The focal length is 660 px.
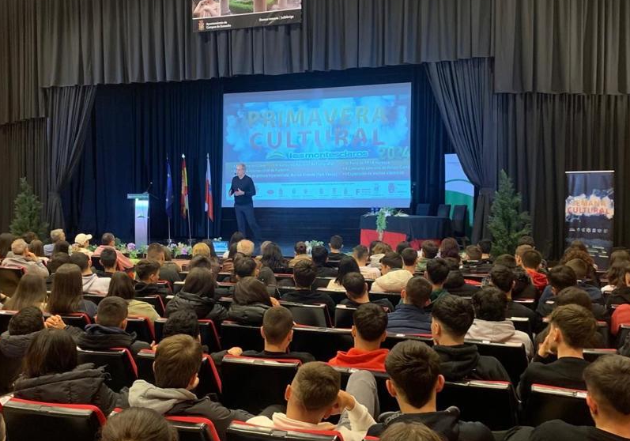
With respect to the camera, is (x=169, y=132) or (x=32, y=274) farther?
(x=169, y=132)

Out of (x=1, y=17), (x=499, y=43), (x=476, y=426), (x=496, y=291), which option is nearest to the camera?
(x=476, y=426)

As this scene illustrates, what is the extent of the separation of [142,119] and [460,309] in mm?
13534

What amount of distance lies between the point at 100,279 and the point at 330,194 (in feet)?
24.1

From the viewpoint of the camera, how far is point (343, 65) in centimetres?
1029

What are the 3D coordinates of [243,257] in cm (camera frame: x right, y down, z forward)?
(-66, 34, 607)

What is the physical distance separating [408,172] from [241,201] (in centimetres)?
330

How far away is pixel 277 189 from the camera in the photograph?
13.3 m

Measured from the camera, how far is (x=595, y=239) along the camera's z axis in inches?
346

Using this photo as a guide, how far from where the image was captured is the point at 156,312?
4.85 m

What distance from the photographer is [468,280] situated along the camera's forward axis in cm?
637

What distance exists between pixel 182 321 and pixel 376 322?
109 centimetres

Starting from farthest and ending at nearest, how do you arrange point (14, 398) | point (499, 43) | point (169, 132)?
point (169, 132) → point (499, 43) → point (14, 398)

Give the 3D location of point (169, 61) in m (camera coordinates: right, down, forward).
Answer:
(-2.51, -2.74, 11.19)

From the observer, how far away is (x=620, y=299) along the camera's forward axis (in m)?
5.06

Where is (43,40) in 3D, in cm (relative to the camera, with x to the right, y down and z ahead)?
(-510, -337, 1210)

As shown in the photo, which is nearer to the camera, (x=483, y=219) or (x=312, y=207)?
(x=483, y=219)

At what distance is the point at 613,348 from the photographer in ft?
14.4

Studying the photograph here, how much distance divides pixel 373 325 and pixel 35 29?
36.9 feet

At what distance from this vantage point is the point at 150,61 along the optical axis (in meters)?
11.4

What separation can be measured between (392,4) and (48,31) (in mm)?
6453

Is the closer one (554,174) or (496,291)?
(496,291)

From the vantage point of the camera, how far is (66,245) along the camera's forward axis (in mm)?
7421
